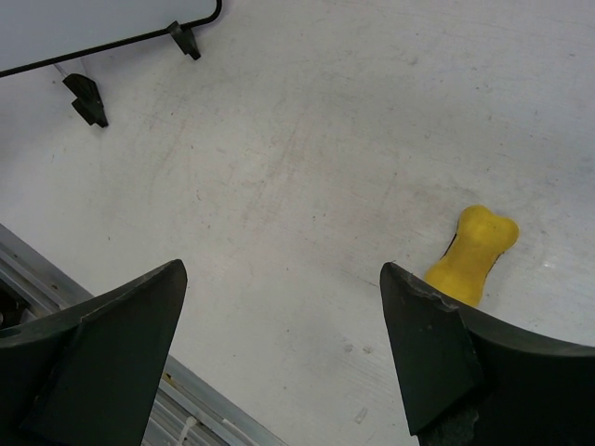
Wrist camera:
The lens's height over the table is 0.305m.
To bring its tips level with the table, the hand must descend 0.168m.
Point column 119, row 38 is 0.044m above the table.
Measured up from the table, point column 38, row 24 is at 0.097m.
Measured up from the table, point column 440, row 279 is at 0.019m.
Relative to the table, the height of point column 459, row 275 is 0.019m.
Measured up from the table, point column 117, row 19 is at 0.053m.
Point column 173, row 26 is 0.033m above the table.
